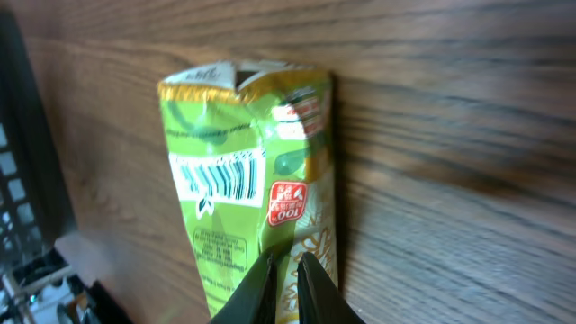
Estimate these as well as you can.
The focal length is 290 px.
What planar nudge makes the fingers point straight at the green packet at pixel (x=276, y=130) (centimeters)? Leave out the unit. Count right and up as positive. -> [-0.2, 4.3]
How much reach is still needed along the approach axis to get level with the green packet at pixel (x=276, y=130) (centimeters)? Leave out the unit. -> 1.2
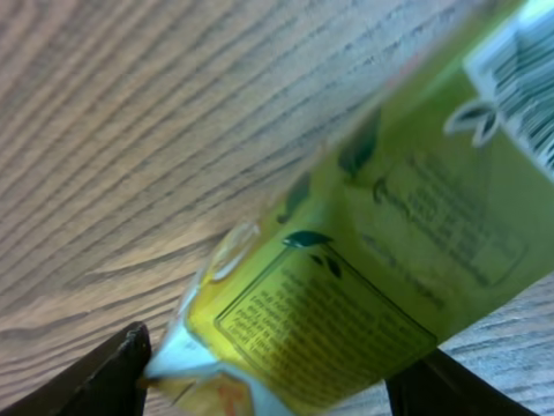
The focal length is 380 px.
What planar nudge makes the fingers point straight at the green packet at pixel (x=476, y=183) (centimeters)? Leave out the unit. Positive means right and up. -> [3.3, 5.0]
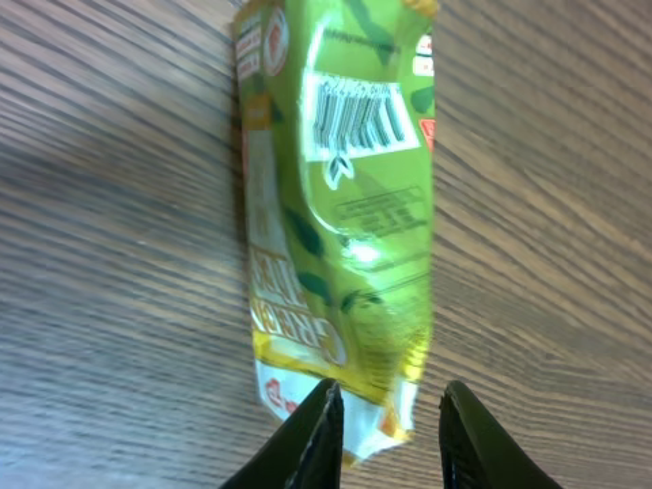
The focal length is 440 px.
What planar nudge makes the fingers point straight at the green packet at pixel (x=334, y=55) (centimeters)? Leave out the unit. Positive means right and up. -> [-1.2, 6.9]
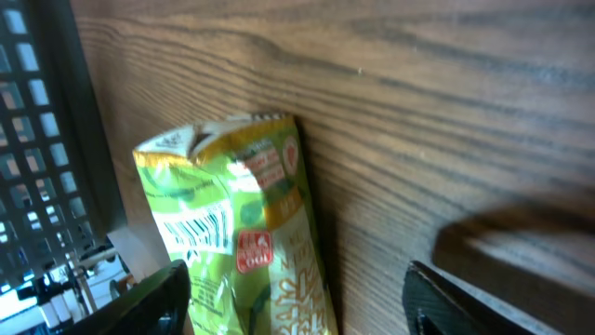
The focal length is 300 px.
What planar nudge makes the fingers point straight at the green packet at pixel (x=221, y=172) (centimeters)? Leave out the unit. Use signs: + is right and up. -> [-2.4, 2.8]
